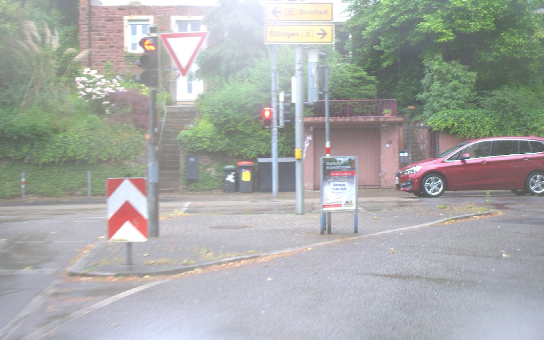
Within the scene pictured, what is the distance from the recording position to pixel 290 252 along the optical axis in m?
13.2

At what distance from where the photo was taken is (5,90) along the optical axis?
36.7m

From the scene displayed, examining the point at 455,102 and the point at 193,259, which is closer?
the point at 193,259

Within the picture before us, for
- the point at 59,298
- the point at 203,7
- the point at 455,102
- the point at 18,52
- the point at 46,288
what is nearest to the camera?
the point at 59,298

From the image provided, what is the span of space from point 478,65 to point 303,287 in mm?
33334

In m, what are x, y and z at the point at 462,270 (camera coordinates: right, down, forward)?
(2.29, 1.22, 11.56)

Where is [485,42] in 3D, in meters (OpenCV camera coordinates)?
(7.90, -4.54, 35.58)

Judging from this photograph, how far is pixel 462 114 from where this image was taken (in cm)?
3298

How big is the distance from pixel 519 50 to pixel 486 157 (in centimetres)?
1057

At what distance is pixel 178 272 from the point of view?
449 inches

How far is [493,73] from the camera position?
36051 millimetres

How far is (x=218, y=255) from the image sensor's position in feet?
40.2

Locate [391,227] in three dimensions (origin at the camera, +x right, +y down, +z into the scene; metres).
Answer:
(2.07, 1.04, 16.51)

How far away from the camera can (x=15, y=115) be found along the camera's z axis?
3292 cm

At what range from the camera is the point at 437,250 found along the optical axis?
13264 millimetres

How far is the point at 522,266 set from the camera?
11.8 meters

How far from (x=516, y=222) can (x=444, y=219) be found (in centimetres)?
125

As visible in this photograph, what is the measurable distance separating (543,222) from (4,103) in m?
23.4

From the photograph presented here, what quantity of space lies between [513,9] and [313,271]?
83.7 ft

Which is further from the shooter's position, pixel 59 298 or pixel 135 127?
pixel 135 127

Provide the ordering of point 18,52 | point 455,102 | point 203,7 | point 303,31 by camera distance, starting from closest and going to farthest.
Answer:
point 303,31 → point 455,102 → point 18,52 → point 203,7

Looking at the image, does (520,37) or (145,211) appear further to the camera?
(520,37)

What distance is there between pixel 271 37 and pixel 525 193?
9.87 metres
